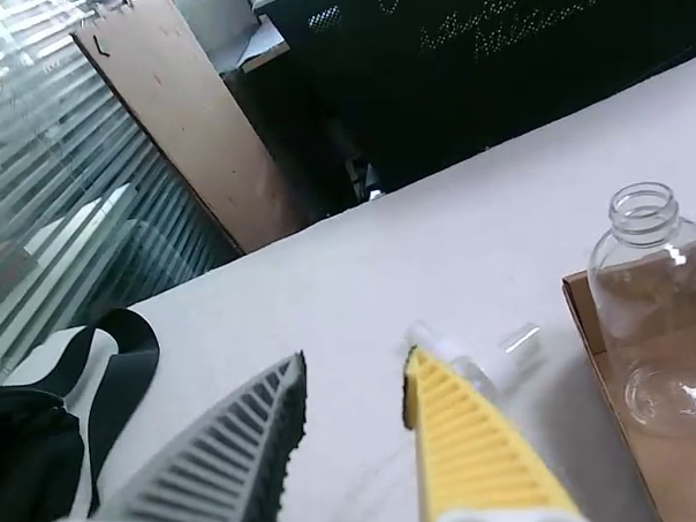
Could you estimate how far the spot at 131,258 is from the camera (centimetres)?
99.3
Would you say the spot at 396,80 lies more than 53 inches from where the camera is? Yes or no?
no
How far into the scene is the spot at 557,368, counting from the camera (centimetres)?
28.0
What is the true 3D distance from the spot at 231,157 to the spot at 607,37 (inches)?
38.6
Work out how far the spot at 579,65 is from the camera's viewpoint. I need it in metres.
0.569
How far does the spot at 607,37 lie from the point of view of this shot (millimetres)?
549
